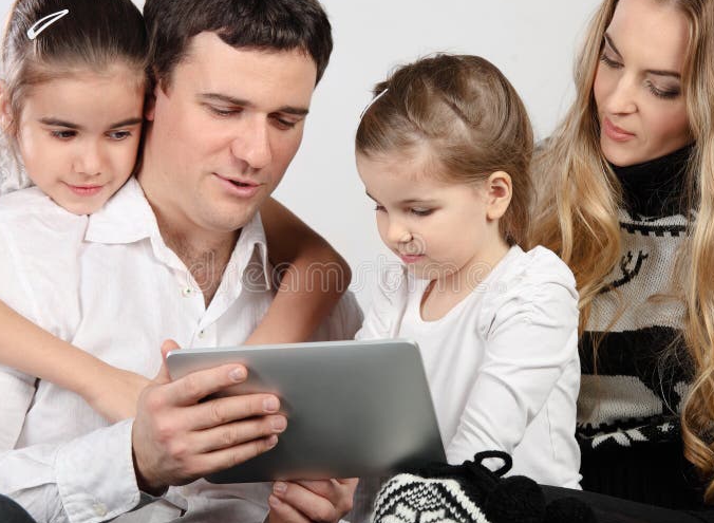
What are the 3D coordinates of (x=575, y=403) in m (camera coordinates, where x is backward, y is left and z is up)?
(-2.31, -0.43, -0.28)

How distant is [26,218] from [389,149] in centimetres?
74

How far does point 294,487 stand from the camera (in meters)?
2.05

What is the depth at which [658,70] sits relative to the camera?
249 centimetres

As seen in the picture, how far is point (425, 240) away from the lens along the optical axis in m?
2.24

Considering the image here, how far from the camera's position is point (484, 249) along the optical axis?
7.52 ft

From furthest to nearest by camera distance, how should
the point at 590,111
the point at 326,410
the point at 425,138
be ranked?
1. the point at 590,111
2. the point at 425,138
3. the point at 326,410

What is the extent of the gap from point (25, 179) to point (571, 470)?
1.28 metres

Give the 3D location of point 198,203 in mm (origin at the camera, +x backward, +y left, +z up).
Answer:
(-2386, 326, 119)

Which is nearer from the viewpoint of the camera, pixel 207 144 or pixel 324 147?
pixel 207 144

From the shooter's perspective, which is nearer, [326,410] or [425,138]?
[326,410]

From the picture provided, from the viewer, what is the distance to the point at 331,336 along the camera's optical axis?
273 cm

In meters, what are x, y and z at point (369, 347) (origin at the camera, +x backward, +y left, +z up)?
(-1.71, -0.02, -0.13)

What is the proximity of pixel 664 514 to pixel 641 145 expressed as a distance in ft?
2.82

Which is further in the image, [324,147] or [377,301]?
[324,147]

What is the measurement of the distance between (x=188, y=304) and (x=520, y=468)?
0.76 meters

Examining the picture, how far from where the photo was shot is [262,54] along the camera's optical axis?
2.33 m

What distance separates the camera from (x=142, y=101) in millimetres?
2434

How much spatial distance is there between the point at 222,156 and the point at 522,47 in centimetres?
167

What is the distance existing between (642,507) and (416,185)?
713mm

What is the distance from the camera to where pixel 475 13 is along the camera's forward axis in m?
3.75

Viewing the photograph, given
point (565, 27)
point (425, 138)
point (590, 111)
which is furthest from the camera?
point (565, 27)

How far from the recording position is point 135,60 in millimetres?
2395
